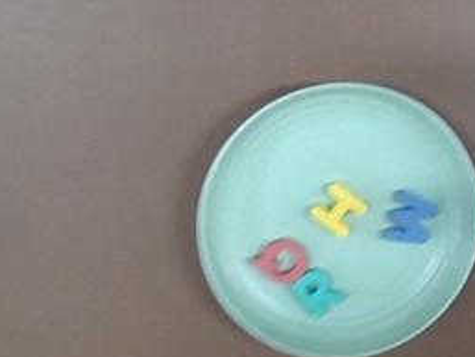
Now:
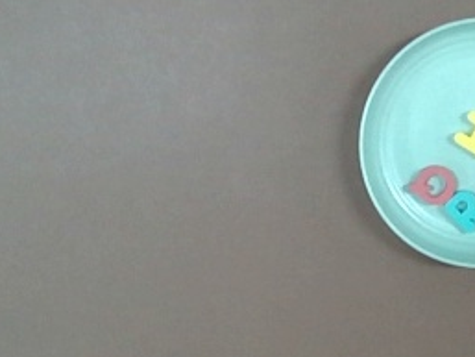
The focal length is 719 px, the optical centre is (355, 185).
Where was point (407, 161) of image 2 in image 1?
[255, 232]
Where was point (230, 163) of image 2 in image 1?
[38, 214]
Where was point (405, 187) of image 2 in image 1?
[250, 260]
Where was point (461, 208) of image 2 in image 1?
[311, 288]
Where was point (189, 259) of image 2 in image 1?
out of view
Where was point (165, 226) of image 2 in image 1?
out of view
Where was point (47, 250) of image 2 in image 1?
out of view
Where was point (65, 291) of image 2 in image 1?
out of view
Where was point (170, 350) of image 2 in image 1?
out of view
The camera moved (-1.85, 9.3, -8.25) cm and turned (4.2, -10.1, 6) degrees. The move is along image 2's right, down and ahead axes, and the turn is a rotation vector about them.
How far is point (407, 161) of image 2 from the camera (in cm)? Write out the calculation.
Same point in image 1: (255, 232)
Lens distortion: small
Corrected for the turn = (255, 232) rotated by (-4.2, 10.1, -6) degrees = (390, 288)
Disparity in y = 288 - 161 = 127 px
Pixels from centre = 288 - 185 = 103 px
Depth = (focal length · move down - pixels from centre · move ahead) / disparity = (719 · 9.3 - 103 · (-8.25)) / 127 = (6686.7 - (-849.75)) / 127 = 7536.45 / 127 = 59.3 cm
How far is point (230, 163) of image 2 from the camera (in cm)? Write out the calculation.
Same point in image 1: (38, 214)
Lens distortion: small
Corrected for the turn = (38, 214) rotated by (-4.2, 10.1, -6) degrees = (185, 289)
Disparity in y = 289 - 163 = 126 px
Pixels from centre = 289 - 185 = 104 px
Depth = (focal length · move down - pixels from centre · move ahead) / disparity = (719 · 9.3 - 104 · (-8.25)) / 126 = (6686.7 - (-858)) / 126 = 7544.7 / 126 = 59.9 cm
